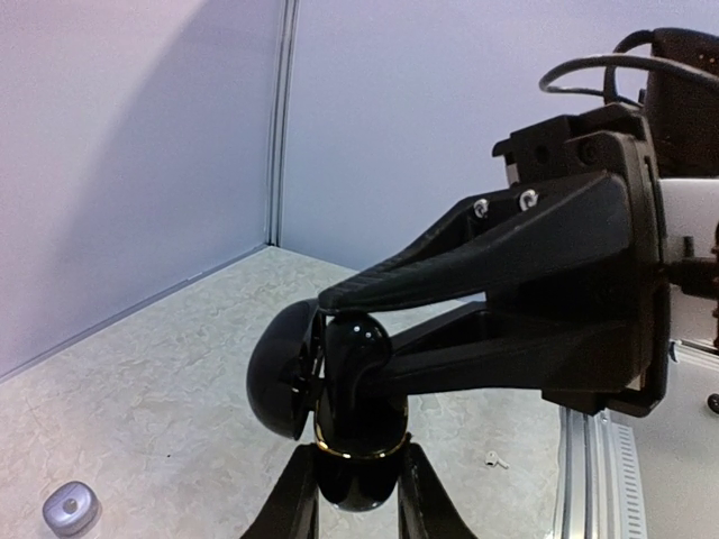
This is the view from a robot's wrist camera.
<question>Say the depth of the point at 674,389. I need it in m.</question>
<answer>about 0.52 meters</answer>
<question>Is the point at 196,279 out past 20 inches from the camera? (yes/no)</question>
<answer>yes</answer>
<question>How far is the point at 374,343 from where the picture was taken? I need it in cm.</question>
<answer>about 8 centimeters</answer>
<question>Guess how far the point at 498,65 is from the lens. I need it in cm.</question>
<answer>about 65 centimeters</answer>
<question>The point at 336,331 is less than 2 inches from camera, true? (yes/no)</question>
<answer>no</answer>
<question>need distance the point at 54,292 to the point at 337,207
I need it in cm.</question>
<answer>about 64 centimeters</answer>
